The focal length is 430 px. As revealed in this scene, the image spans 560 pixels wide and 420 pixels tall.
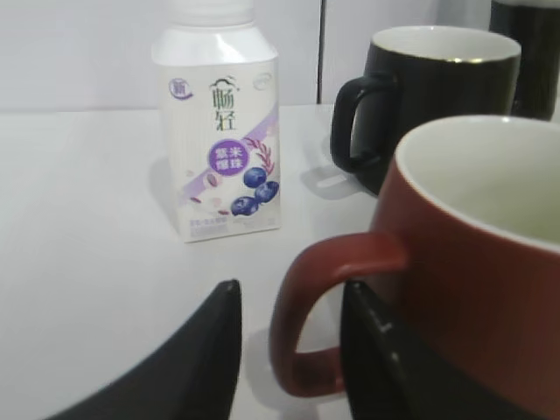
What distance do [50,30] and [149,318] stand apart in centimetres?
27.7

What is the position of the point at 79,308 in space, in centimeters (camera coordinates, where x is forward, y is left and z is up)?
(18.7, 8.7, -4.9)

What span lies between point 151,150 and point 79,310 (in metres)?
0.155

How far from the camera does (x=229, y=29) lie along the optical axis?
184 millimetres

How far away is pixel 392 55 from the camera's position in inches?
8.90

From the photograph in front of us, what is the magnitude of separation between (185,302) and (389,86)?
14.8 cm

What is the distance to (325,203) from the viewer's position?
0.256 metres

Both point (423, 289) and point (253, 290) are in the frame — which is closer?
point (423, 289)

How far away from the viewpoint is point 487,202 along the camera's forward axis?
16.8cm

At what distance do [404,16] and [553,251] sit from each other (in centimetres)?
32.6

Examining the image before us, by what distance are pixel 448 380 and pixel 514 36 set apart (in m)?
0.291

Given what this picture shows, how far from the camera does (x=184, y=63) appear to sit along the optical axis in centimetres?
17.9

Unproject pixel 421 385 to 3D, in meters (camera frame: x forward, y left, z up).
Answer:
(0.070, -0.023, -0.031)

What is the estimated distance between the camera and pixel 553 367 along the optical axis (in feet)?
0.335

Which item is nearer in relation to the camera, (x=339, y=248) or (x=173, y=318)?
(x=339, y=248)

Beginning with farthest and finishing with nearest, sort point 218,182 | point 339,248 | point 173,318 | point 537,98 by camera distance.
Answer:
point 537,98 → point 218,182 → point 173,318 → point 339,248

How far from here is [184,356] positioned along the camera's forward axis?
7.9 cm

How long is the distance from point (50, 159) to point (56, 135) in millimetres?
44

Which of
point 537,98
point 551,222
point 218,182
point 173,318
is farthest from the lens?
point 537,98

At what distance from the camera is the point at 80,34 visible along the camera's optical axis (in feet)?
1.147

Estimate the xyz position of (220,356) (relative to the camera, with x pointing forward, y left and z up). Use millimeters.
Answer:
(87, 12, -33)

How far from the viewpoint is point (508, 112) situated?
0.240m

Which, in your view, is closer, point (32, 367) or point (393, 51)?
point (32, 367)
